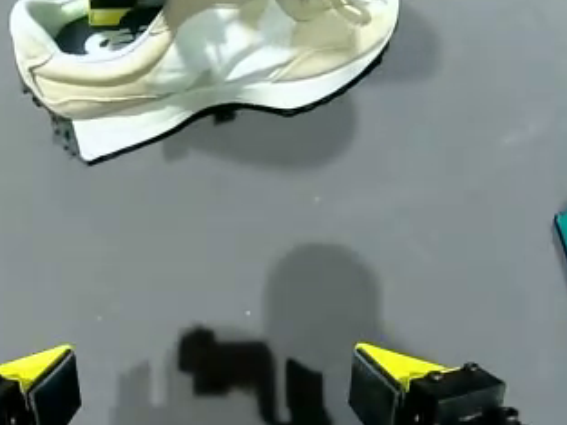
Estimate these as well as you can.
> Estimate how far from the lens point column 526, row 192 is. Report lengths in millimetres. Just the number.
273
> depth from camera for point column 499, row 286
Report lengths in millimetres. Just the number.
248
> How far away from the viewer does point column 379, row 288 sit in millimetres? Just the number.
243
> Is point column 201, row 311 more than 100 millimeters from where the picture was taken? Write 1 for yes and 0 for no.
1
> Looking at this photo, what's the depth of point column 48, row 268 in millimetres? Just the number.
231
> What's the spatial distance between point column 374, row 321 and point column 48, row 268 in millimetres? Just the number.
226
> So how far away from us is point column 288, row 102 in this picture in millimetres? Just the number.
269
